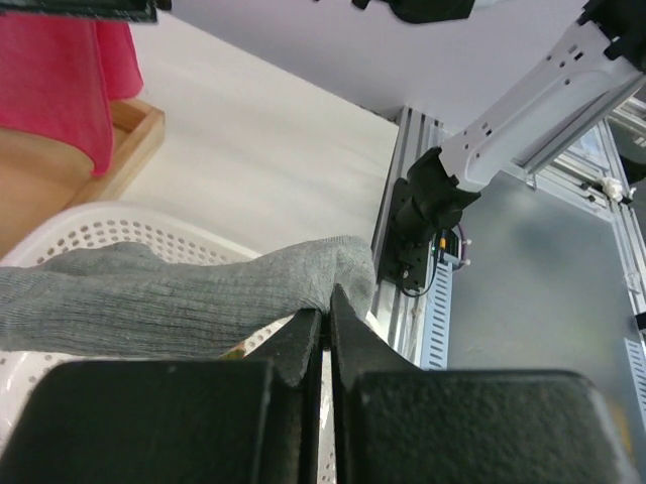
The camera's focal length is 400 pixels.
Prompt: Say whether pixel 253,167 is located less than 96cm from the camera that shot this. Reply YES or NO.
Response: YES

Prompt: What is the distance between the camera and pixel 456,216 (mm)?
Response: 519mm

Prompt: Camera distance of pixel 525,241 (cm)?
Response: 70.5cm

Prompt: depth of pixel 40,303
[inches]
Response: 5.4in

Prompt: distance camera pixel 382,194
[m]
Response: 0.645m

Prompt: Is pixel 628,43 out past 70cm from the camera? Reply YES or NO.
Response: NO

